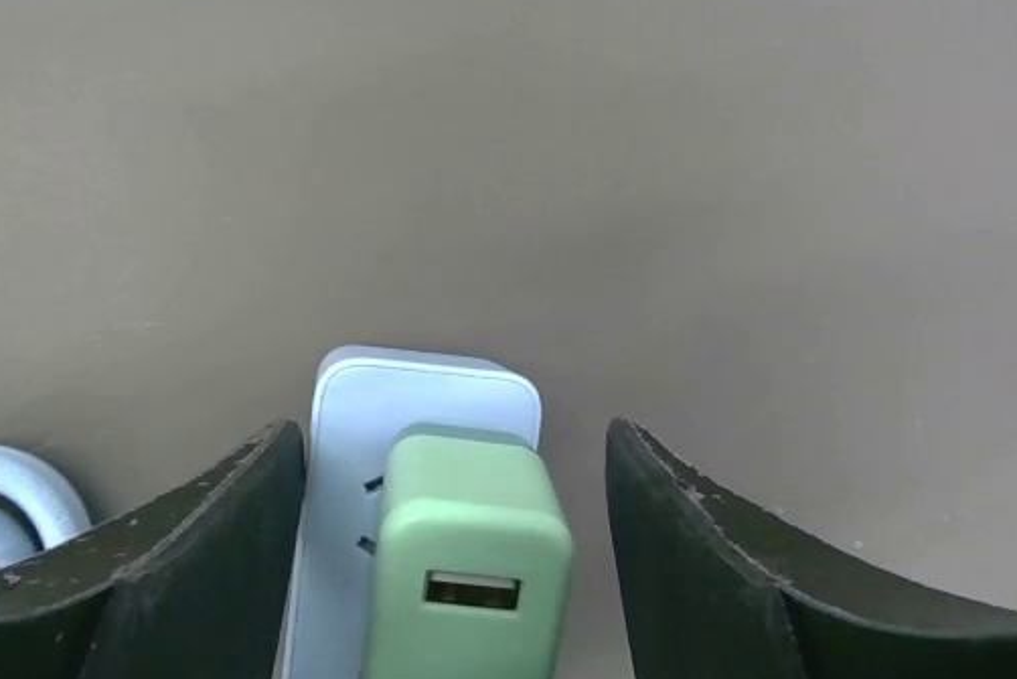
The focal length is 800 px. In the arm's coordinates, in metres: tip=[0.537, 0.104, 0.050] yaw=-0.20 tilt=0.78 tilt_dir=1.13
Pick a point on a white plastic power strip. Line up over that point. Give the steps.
White plastic power strip: pixel (377, 392)
Spot straight below the gripper: (454, 444)
Error right in the picture ≈ -0.013 m
Error up in the picture ≈ 0.010 m
Picture right, in the arm's axes = (cos(yaw), sin(yaw)) = (cos(-0.20), sin(-0.20)) = (0.980, -0.199)
Picture up, in the arm's axes = (-sin(yaw), cos(yaw)) = (0.199, 0.980)
Move = error right * picture right + error up * picture up = -0.013 * (0.980, -0.199) + 0.010 * (0.199, 0.980) = (-0.011, 0.012) m
Goal = tip + move = (0.537, 0.104) + (-0.011, 0.012) = (0.526, 0.116) m
Length of the move = sqrt((-0.011)^2 + 0.012^2) = 0.016 m
Lined up before moving (within 0.02 m)? 0.016 < 0.02, so yes
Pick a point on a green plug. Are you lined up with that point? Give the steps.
Green plug: pixel (477, 544)
Spot straight below the gripper: (454, 444)
Error right in the picture ≈ -0.003 m
Error up in the picture ≈ -0.008 m
Picture right, in the arm's axes = (cos(yaw), sin(yaw)) = (cos(-0.20), sin(-0.20)) = (0.980, -0.199)
Picture up, in the arm's axes = (-sin(yaw), cos(yaw)) = (0.199, 0.980)
Move = error right * picture right + error up * picture up = -0.003 * (0.980, -0.199) + (-0.008) * (0.199, 0.980) = (-0.005, -0.007) m
Goal = tip + move = (0.537, 0.104) + (-0.005, -0.007) = (0.532, 0.097) m
Length of the move = sqrt((-0.005)^2 + (-0.007)^2) = 0.009 m
Lined up (within 0.02 m)? 0.009 < 0.02, so yes
